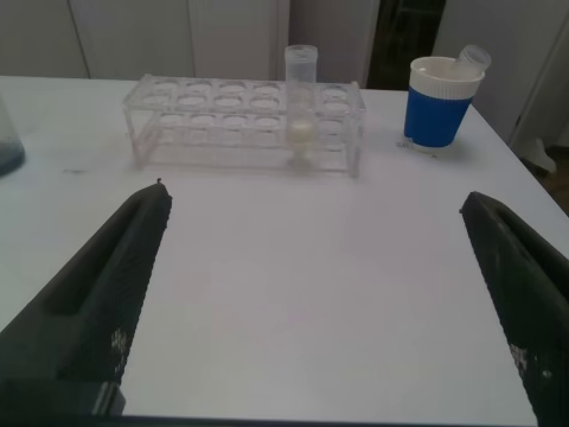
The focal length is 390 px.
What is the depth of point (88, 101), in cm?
54.2
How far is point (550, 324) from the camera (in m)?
0.08
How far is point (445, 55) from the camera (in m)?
1.46
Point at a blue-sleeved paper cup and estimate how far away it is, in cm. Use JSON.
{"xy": [441, 90], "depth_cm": 40.2}
